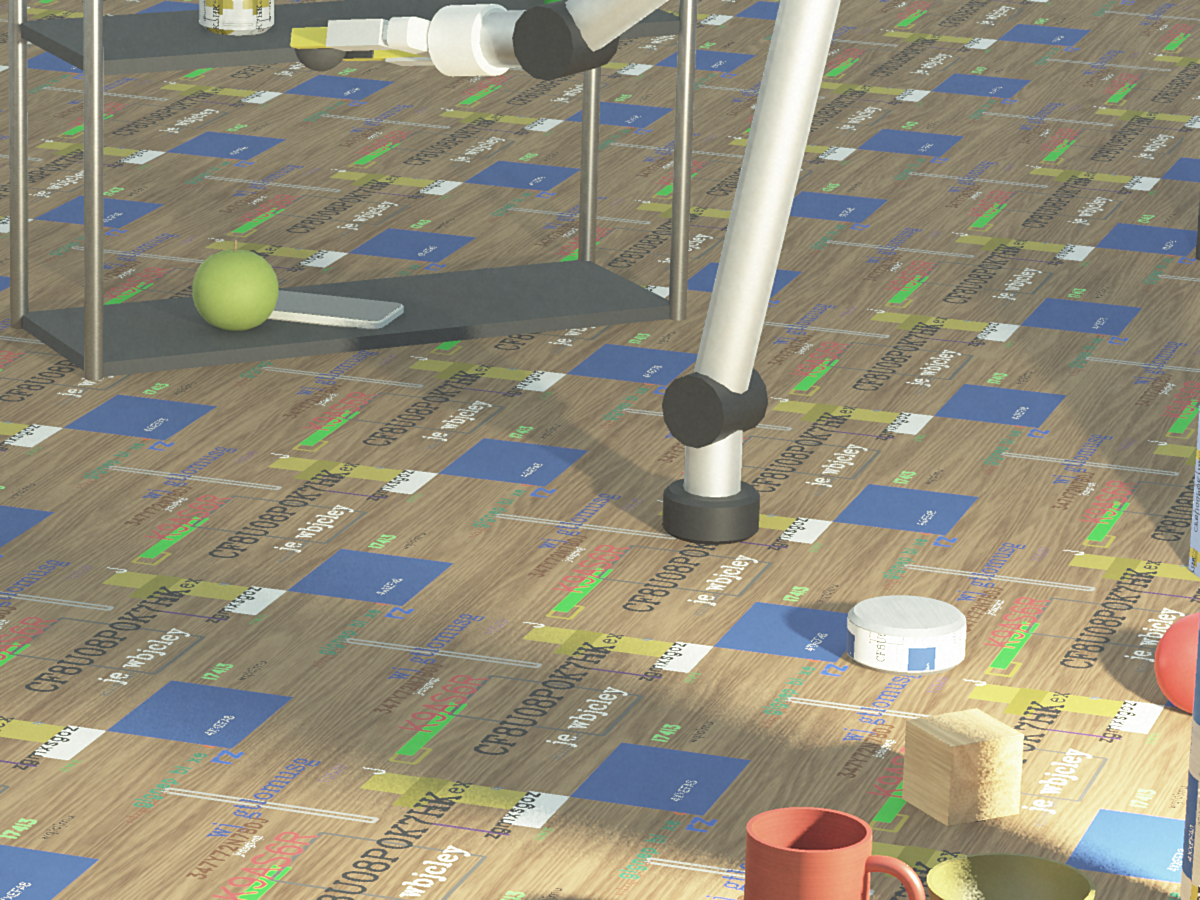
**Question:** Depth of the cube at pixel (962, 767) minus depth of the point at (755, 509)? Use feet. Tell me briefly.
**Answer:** Depth difference is -1.9 ft.

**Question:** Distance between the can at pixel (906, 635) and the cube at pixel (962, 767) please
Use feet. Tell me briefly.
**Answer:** They're about 1.0 ft apart.

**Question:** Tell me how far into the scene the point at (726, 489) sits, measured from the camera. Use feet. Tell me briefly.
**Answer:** Its depth is about 11.7 ft.

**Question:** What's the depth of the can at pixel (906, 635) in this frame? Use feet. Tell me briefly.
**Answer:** The can at pixel (906, 635) sits about 10.7 ft away.

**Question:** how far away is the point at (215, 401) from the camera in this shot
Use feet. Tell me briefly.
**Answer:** Its depth is about 12.8 ft.

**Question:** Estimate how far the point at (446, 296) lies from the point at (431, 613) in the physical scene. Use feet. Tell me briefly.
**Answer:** Approximately 2.9 ft.

